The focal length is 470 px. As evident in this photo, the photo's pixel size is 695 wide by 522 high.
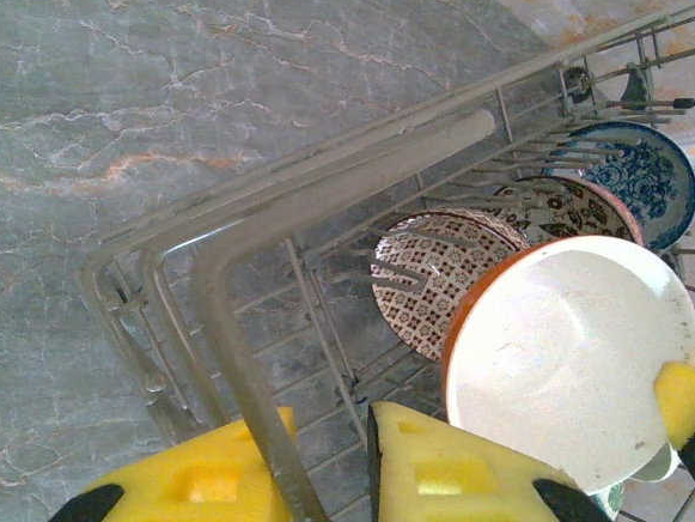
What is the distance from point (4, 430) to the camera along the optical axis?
246 mm

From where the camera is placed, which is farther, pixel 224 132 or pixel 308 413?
pixel 308 413

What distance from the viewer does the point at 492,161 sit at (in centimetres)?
42.4

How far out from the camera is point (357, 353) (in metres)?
0.37

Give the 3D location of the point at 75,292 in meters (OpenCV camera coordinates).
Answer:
(-0.155, 0.018, 0.262)

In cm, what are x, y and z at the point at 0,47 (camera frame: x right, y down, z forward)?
(-18.2, -11.2, 23.8)

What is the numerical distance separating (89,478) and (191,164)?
197mm

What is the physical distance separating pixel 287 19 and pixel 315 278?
0.18 meters

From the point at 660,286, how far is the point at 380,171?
7.02 inches

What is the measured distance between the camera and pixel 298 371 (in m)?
0.34

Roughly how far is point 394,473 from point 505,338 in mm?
181

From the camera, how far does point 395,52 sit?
0.38 m

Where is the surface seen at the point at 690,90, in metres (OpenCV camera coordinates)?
(0.369, -0.183, 0.510)

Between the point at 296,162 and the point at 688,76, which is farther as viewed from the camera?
the point at 688,76

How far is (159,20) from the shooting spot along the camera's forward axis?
28.1cm

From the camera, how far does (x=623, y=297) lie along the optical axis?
0.22 meters

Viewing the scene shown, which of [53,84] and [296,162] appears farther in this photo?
[296,162]

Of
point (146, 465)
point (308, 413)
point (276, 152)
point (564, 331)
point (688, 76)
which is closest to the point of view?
point (146, 465)

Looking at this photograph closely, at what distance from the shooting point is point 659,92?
52.6 cm

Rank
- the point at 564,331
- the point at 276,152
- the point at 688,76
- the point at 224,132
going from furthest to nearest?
1. the point at 688,76
2. the point at 276,152
3. the point at 224,132
4. the point at 564,331

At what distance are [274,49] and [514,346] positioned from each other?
24.7cm

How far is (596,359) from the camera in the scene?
0.23 meters
